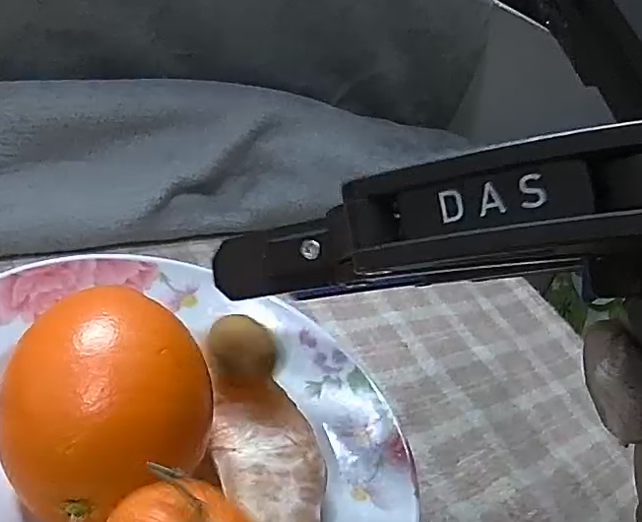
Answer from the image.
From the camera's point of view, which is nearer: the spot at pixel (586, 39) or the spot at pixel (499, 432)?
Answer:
the spot at pixel (586, 39)
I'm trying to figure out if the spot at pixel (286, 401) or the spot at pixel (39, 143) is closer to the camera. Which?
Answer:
the spot at pixel (286, 401)
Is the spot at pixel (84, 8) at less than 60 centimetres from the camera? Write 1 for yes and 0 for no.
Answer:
1
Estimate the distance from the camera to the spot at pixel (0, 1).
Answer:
24.9 centimetres
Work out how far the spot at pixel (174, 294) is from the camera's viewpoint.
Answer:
24.2 centimetres
